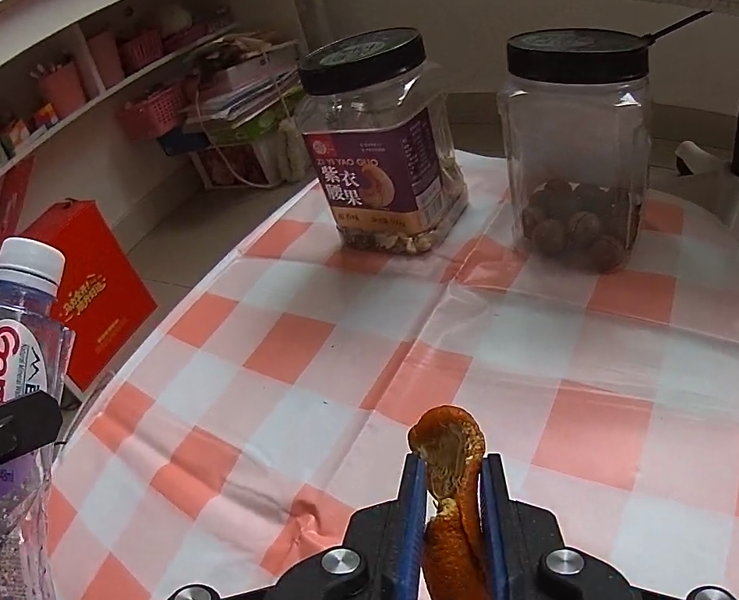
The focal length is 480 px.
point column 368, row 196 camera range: 364 millimeters
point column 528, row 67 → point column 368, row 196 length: 156 millimeters
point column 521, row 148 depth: 291 millimeters
